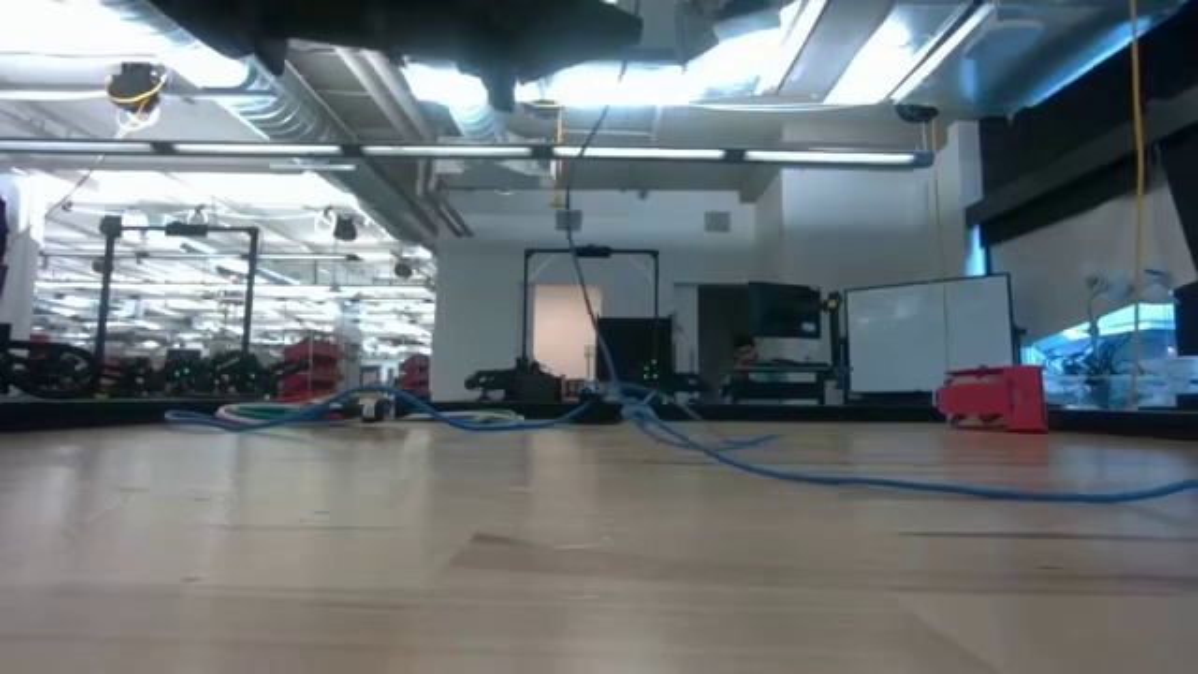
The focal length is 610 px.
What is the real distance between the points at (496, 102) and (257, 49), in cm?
14.1
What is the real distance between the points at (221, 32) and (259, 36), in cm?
4.8
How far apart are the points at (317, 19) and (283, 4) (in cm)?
1.7
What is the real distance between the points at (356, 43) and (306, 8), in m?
0.03
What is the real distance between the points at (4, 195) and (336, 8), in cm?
27.4
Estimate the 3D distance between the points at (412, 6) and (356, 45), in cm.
4.7
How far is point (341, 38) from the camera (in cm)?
34.2
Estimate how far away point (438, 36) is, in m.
0.33
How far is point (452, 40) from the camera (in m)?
0.33
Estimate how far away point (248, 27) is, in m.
0.32
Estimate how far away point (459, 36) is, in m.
0.33
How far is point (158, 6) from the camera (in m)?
0.33
